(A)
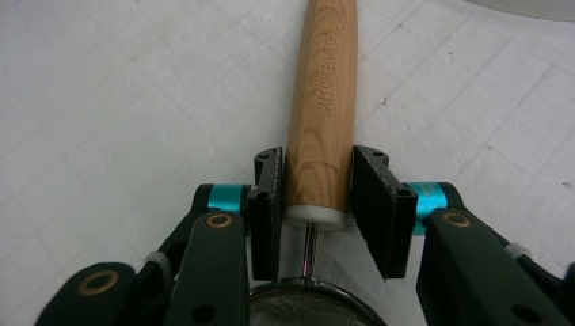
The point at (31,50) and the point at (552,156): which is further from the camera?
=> The point at (31,50)
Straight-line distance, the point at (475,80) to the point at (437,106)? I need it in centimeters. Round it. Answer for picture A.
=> 2 centimetres
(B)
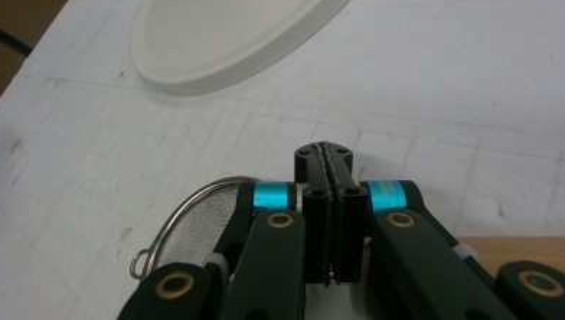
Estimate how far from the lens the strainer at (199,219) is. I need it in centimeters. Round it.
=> 13 centimetres
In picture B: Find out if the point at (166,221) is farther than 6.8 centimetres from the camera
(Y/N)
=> Y
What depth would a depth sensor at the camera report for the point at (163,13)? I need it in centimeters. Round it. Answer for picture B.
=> 23 centimetres
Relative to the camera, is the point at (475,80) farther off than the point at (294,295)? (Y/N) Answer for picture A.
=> Y
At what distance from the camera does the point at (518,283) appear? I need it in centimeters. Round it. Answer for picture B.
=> 5 centimetres
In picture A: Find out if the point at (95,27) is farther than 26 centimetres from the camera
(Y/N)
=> N
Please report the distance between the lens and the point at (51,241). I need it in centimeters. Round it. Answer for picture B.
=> 20 centimetres
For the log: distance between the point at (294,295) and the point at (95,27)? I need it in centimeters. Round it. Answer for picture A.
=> 16 centimetres
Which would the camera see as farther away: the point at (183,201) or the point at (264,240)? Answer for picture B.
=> The point at (183,201)
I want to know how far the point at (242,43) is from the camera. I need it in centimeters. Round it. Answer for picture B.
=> 16 centimetres
